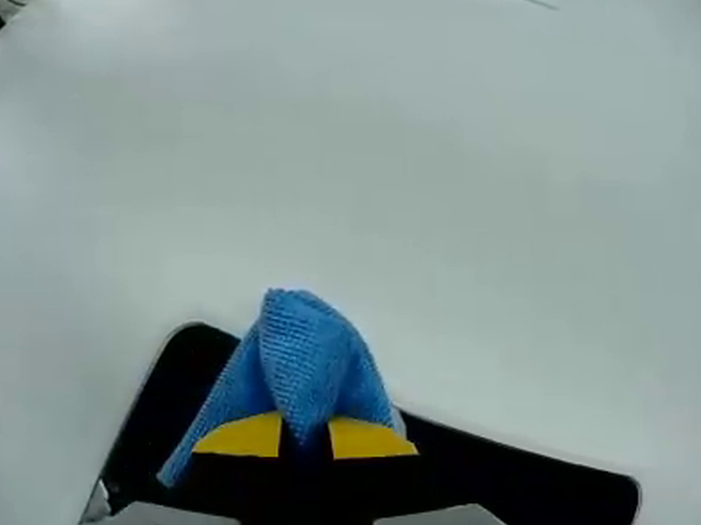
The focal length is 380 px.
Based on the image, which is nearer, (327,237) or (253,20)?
(327,237)

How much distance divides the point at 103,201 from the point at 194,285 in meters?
0.085

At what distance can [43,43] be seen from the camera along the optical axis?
0.268m

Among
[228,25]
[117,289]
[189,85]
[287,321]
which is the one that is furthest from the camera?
[228,25]

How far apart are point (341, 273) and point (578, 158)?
163 millimetres

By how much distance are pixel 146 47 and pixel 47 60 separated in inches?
5.58

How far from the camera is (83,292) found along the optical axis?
0.519 ft

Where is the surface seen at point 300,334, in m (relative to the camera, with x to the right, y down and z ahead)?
(-0.014, 0.021, 0.107)

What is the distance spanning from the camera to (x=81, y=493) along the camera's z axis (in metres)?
0.118

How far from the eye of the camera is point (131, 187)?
184 mm

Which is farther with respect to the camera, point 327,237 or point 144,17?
point 144,17

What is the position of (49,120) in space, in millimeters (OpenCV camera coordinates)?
(-233, -113, 211)

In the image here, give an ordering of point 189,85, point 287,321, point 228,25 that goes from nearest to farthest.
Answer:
1. point 287,321
2. point 189,85
3. point 228,25

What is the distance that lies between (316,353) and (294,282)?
0.063 metres

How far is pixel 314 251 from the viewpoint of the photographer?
0.169m

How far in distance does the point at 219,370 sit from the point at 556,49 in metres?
0.334

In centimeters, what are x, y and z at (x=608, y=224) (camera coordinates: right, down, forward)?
(14.9, -1.9, 17.8)

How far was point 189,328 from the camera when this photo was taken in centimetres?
14.7

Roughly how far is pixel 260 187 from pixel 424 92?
0.117 m

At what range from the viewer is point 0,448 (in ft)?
0.390

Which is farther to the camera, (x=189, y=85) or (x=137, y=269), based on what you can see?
(x=189, y=85)

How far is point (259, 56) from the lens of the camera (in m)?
0.228

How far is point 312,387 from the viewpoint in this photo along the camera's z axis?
0.330 ft
